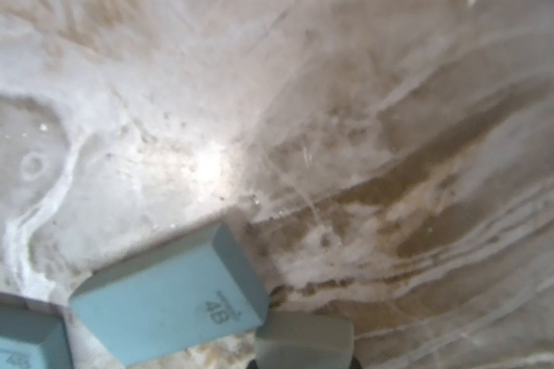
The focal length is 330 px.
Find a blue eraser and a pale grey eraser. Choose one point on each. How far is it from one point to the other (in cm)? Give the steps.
Blue eraser: pixel (186, 294), depth ≈ 7.7 cm
Pale grey eraser: pixel (302, 343), depth ≈ 8.2 cm
Gap in the image plane ≈ 3.0 cm
Depth gap = 8.2 - 7.7 = 0.5 cm
Straight-line distance = √(gap in the image plane² + depth gap²) = √(3.0² + 0.5²) = 3.0 cm
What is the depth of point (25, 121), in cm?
7.3
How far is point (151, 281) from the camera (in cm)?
7.6
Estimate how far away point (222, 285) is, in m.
0.074
